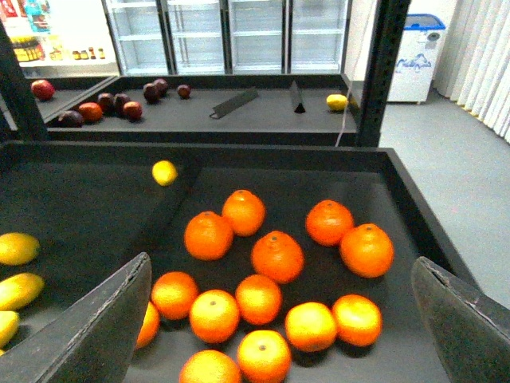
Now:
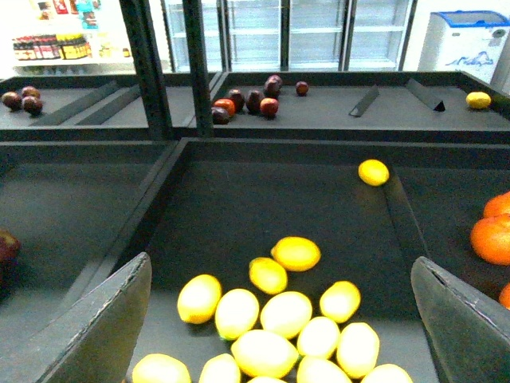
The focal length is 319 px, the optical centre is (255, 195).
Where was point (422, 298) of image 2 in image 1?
on the gripper
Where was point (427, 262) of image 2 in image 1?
on the gripper
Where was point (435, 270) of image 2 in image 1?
on the gripper
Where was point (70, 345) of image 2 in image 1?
on the gripper
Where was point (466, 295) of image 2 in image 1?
on the gripper
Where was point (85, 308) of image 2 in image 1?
on the gripper
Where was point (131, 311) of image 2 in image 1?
on the gripper
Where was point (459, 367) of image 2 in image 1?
on the gripper
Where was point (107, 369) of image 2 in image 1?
on the gripper
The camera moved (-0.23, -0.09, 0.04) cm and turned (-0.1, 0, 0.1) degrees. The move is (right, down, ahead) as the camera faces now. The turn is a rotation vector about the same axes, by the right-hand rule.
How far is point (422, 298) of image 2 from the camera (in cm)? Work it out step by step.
In image 1: it moves with the camera, so can't triangulate
Depth ~ 9.4 cm
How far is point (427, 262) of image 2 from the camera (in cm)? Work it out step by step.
In image 1: it moves with the camera, so can't triangulate
Depth ~ 9.4 cm
